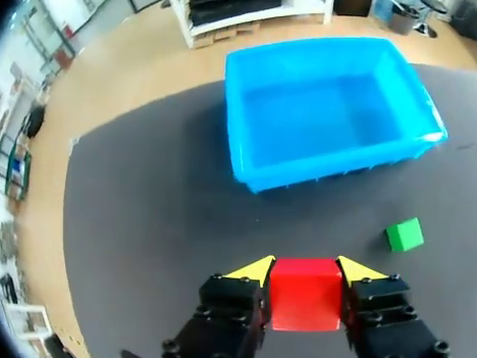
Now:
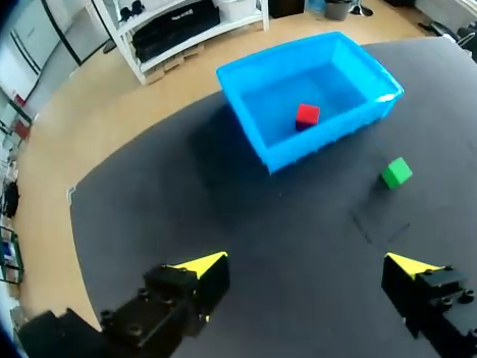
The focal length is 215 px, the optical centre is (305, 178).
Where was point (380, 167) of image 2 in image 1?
[388, 222]
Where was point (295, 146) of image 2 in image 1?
[286, 170]
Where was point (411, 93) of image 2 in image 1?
[455, 138]
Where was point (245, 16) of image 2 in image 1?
[307, 5]
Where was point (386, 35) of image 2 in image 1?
[444, 60]
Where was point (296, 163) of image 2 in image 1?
[289, 188]
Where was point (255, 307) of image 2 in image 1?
hidden
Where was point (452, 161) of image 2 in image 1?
[475, 233]
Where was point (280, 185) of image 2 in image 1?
[262, 209]
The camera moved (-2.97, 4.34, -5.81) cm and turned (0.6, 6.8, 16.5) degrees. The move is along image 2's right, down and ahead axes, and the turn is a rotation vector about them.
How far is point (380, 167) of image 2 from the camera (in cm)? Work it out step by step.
Same point in image 1: (388, 222)
Lens distortion: too large to triangulate
Depth by eye ≈ 30.6 cm
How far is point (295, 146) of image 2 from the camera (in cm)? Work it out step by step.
Same point in image 1: (286, 170)
Lens distortion: small
With the camera's turn undone = (286, 170) rotated by (-0.6, -6.8, -16.5) degrees = (259, 182)
Shift in x = 259 - 295 = -36 px
Pixels from centre = 259 - 305 = -46 px
Depth = (focal length · move right - pixels from centre · move ahead) / shift = (215 · (-2.97) - (-46) · (-5.81)) / (-36) = (-638.55 - 267.26) / (-36) = -905.81 / (-36) = 25.2 cm
